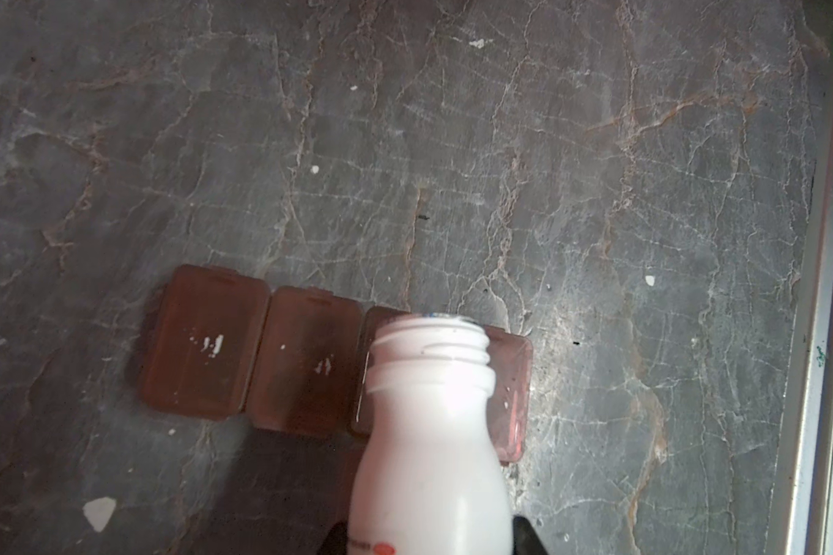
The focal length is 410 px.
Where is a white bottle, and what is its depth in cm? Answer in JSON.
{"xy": [430, 536], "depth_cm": 7.2}
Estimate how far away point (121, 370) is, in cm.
13.3
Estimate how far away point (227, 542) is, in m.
0.130
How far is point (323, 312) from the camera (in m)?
0.128
